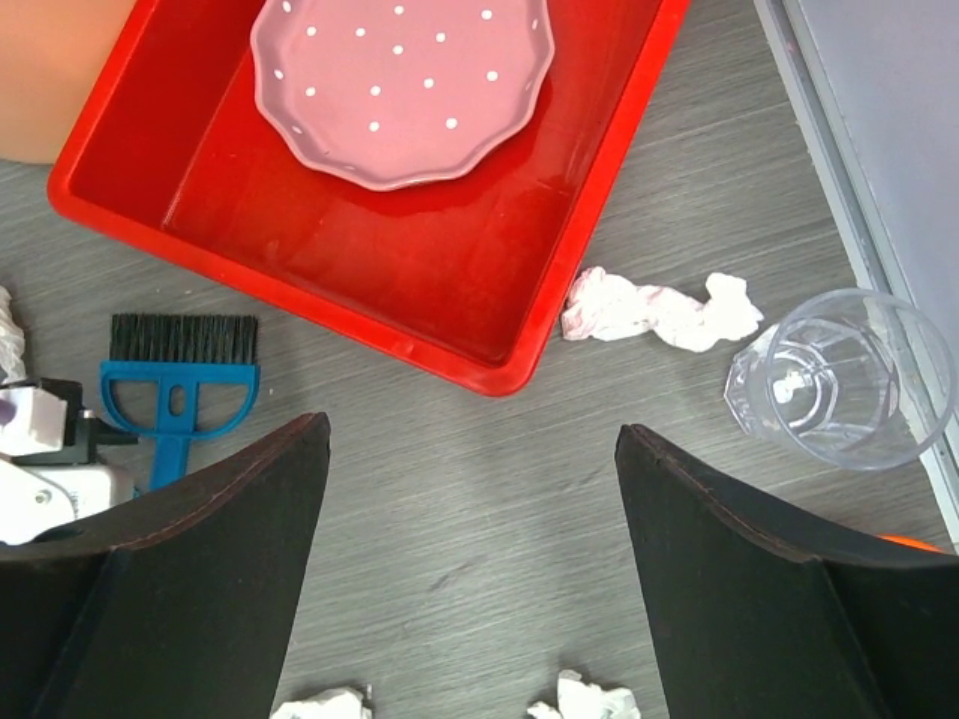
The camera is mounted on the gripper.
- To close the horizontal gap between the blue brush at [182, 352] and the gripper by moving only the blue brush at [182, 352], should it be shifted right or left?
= right
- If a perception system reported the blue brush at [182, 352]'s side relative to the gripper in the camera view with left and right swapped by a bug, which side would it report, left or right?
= right
